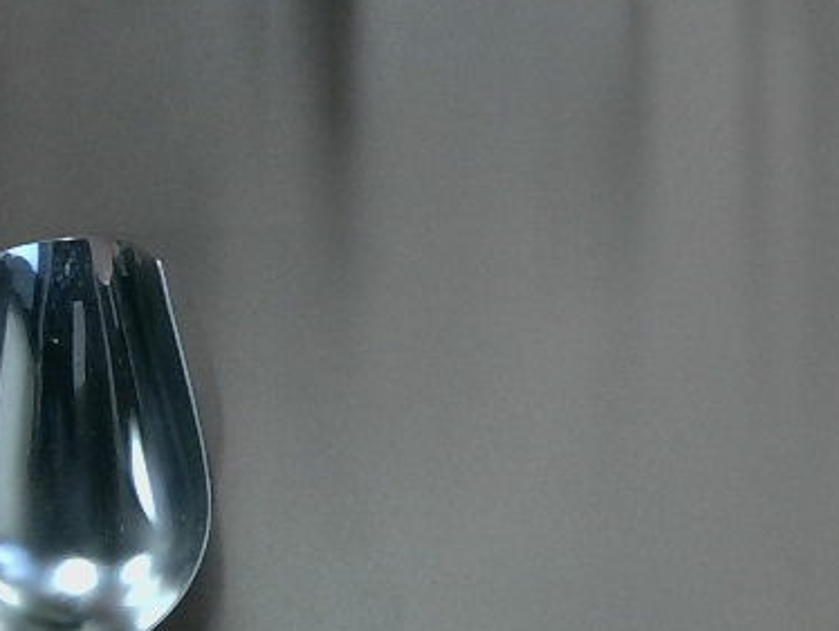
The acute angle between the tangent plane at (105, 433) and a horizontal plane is 12°.
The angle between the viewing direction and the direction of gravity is 5°.
